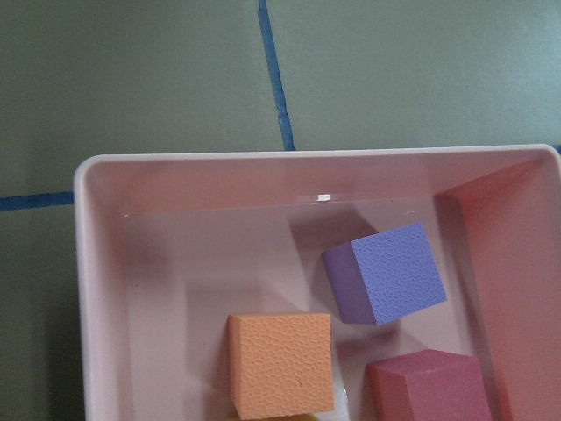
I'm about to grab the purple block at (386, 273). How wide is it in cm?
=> 8.3
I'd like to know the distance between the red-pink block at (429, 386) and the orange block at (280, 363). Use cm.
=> 10.5
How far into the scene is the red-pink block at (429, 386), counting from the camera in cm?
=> 27.8
